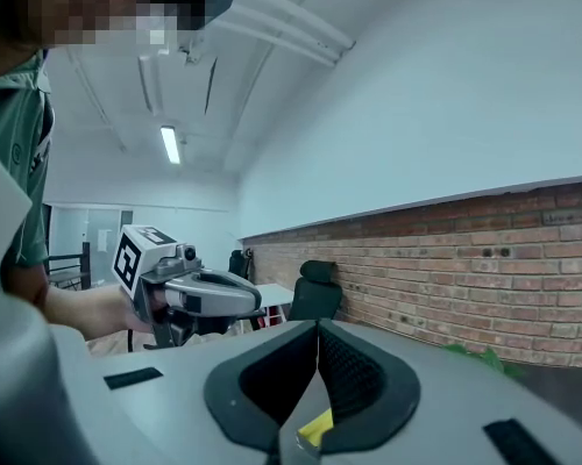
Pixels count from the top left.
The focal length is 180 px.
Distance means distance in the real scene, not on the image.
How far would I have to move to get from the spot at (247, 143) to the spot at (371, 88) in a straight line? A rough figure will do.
Estimated: 261 cm.

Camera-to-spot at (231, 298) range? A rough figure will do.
The depth is 18 cm.

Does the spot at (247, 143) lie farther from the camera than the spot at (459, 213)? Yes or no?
Yes

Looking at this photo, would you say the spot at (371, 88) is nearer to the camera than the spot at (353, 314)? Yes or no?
Yes

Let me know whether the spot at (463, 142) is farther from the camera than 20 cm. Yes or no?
Yes

